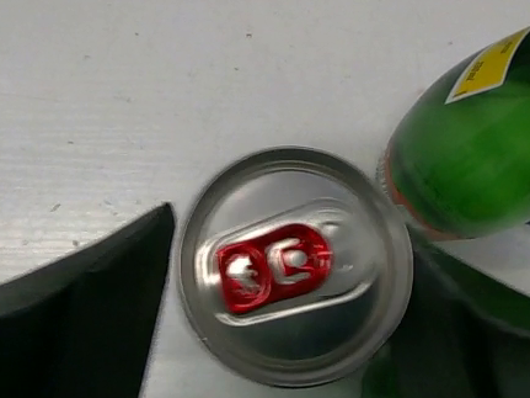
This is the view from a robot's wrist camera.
The can @ <298, 264> is roughly 49 millimetres across.
The green bottle @ <513, 129> has a depth from the camera of 148 millimetres.
